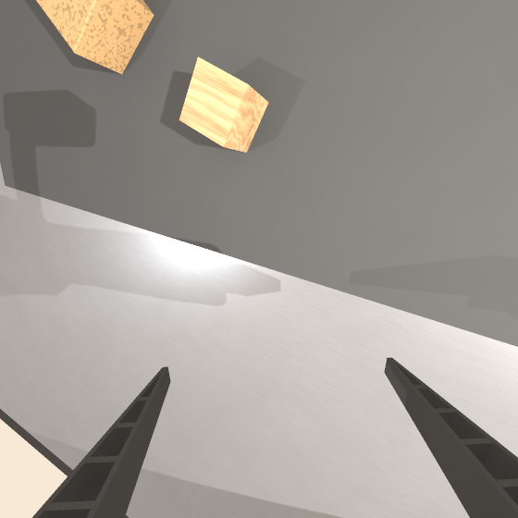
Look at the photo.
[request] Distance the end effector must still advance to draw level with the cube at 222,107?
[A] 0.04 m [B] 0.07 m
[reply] [B]
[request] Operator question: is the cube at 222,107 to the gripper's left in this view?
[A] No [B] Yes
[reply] [B]
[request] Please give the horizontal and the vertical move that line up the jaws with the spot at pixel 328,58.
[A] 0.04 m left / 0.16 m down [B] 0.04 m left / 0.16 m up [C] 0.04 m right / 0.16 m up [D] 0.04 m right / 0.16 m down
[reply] [C]
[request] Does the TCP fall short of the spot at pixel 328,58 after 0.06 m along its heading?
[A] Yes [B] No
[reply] [A]
